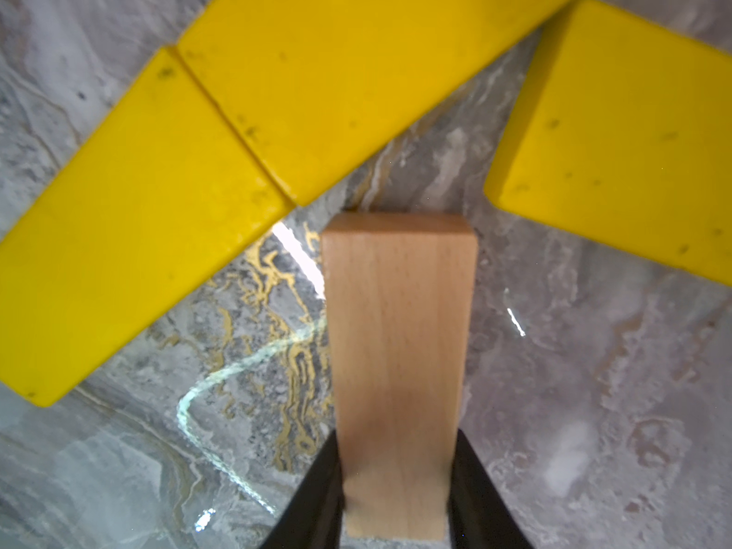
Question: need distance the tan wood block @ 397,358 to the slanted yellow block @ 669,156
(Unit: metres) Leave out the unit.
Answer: 0.059

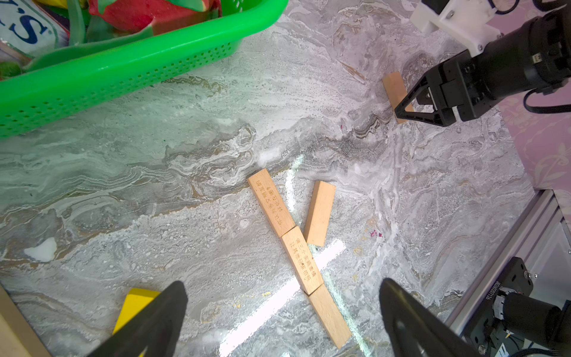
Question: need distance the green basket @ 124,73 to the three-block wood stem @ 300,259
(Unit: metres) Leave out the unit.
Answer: 0.227

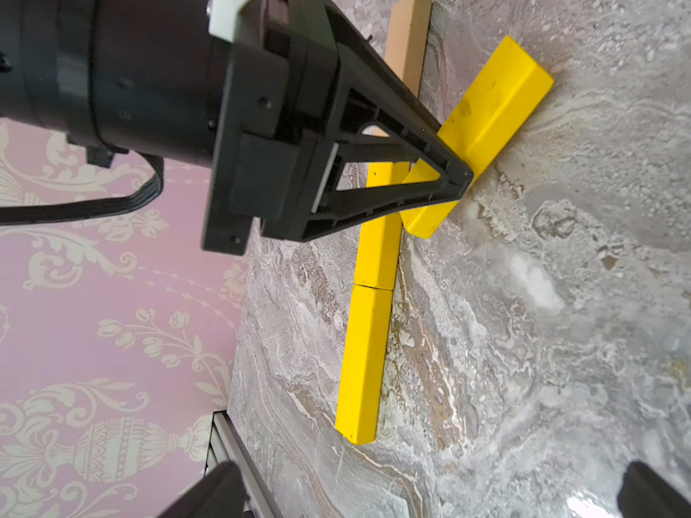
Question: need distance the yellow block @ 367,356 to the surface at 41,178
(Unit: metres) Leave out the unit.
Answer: 0.475

